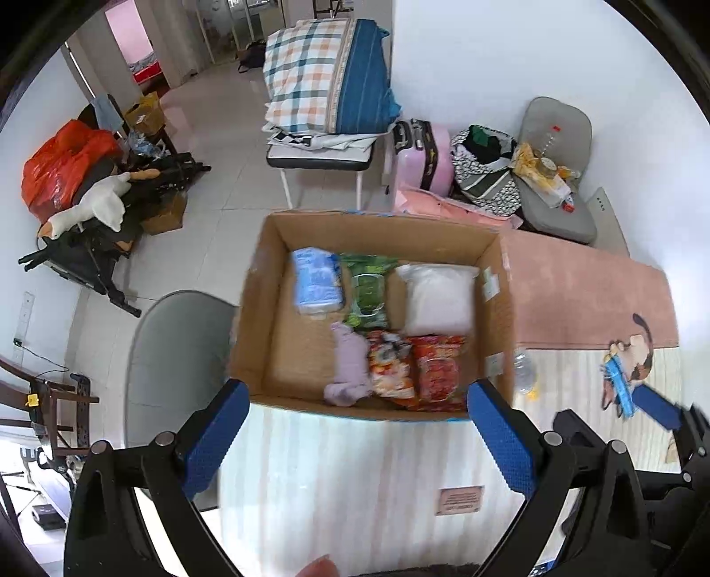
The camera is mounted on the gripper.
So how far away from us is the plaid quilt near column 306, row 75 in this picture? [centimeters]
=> That's 71.0 cm.
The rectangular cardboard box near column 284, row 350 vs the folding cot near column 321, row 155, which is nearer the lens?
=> The rectangular cardboard box is nearer.
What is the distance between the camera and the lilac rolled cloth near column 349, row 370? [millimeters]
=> The depth is 332 mm.
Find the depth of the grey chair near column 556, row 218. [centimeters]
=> Its depth is about 78.4 cm.
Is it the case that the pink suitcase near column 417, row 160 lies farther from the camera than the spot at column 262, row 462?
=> Yes.
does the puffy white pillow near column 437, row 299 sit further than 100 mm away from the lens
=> Yes.
